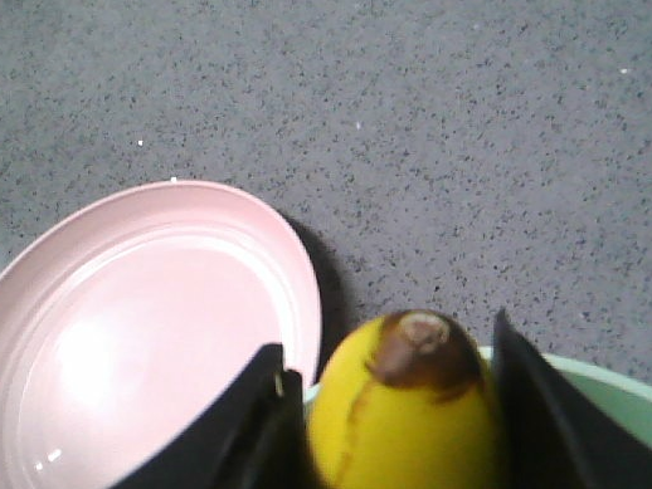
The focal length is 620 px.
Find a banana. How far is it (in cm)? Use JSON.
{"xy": [405, 448], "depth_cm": 8.6}
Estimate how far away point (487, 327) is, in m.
0.281
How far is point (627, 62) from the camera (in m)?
0.344
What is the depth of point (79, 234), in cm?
34.6
